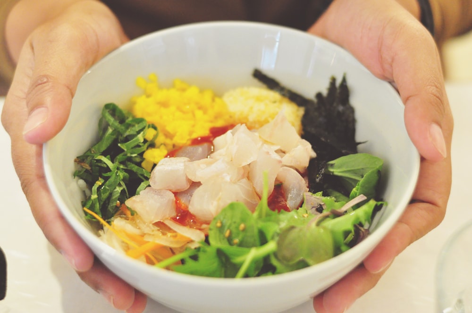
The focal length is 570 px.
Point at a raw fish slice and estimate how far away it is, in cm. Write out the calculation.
Position in the image: (221, 197)
Edge pixels: (189, 205), (253, 189)
Apparent size = √((253 - 189)² + (205 - 189)²) = 66 px
Real size ≈ 3.3 cm
Depth = focal length × real size / apparent size = 570 × 3.3 / 66 = 28.5 cm
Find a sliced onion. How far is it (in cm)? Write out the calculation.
Position in the image: (186, 230)
Edge pixels: (163, 220), (204, 239)
Apparent size = √((204 - 163)² + (239 - 220)²) = 45 px
Real size ≈ 2.2 cm
Depth = focal length × real size / apparent size = 570 × 2.2 / 45 = 27.9 cm
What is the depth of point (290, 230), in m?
0.254
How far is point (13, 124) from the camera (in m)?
0.325
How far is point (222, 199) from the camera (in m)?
0.281
